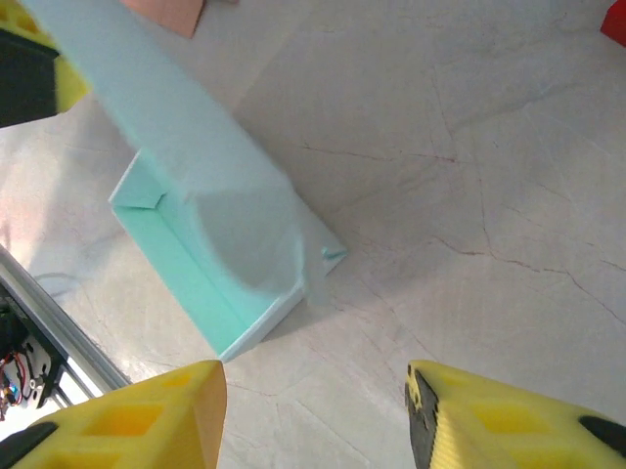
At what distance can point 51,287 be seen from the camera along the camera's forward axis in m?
0.418

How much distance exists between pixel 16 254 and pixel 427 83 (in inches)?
19.53

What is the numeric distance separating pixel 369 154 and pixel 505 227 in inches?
3.57

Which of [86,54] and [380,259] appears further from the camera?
[380,259]

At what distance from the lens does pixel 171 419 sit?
0.212 ft

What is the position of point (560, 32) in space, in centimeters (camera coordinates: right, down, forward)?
(13.0, -10.5, 19.6)

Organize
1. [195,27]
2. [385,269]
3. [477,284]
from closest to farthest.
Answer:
[477,284], [385,269], [195,27]

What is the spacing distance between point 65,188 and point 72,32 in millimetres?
342

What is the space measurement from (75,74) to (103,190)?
0.223 m

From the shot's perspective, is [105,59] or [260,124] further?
[260,124]

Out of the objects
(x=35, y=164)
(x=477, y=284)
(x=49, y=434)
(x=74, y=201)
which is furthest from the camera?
(x=35, y=164)

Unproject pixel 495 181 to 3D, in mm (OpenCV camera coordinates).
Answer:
(102, -30, 209)

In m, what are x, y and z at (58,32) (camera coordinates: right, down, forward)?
(-0.081, -0.066, 0.123)

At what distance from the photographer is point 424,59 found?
230mm

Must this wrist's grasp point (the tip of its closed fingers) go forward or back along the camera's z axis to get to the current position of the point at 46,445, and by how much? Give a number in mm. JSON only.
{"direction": "back", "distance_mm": 35}

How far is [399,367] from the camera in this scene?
0.758 feet

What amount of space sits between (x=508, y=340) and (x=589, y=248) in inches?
2.40

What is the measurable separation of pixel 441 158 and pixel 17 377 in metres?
0.499

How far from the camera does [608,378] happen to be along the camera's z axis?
0.182m

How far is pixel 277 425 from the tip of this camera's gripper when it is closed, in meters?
0.206

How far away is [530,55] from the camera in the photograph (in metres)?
0.202

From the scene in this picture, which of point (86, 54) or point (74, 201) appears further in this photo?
point (74, 201)

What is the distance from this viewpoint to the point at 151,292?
1.116 feet

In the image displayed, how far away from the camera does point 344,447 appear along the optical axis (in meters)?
0.246

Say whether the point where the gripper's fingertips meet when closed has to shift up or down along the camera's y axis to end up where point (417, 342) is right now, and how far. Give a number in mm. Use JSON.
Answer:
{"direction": "down", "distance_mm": 28}

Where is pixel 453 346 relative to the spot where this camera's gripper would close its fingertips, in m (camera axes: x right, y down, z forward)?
(0.080, 0.028, 0.124)

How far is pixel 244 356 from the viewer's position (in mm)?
288
